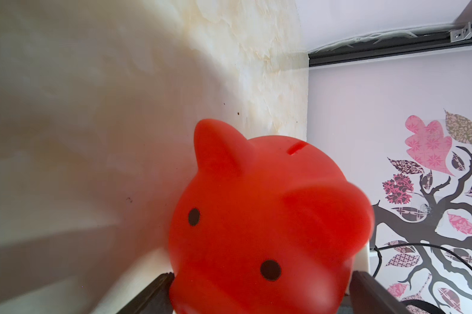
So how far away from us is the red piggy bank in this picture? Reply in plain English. Estimated at 0.076m.
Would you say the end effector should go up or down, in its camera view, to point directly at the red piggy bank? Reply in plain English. Should be up.
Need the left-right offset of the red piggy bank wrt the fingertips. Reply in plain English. 0.003m to the right.
